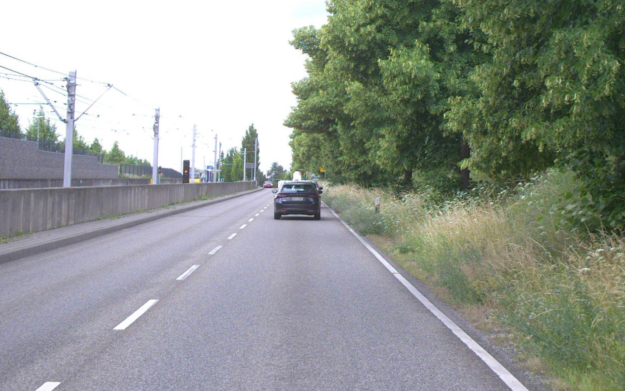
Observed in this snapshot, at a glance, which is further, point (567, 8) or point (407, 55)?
point (407, 55)

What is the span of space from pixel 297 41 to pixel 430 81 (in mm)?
32296

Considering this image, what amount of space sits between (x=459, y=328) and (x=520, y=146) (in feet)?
15.0

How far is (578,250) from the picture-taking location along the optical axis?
1543 cm

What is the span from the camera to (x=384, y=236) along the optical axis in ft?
98.6

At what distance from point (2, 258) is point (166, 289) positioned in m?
5.02

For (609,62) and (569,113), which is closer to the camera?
(609,62)

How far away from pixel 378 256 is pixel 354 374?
13.9 metres

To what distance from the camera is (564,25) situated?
1506cm

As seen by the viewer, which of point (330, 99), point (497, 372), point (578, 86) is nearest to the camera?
point (497, 372)

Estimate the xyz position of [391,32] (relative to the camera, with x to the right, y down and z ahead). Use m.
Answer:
(1.89, -3.90, 27.63)

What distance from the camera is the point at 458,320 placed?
1276 cm

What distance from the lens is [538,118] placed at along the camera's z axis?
605 inches

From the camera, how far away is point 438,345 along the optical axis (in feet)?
35.6

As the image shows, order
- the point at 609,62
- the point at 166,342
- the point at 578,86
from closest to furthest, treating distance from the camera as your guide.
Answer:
the point at 166,342 < the point at 609,62 < the point at 578,86

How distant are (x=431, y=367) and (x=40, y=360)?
10.8 feet

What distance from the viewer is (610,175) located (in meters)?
15.9

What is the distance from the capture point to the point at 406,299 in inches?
592

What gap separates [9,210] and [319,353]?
15.2 meters

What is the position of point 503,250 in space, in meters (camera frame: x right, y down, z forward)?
(2.79, 0.79, 16.78)

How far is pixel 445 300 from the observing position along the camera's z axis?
49.2ft

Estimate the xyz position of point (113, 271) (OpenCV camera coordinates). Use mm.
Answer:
(-3298, 1242, 19000)

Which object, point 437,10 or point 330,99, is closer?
point 437,10
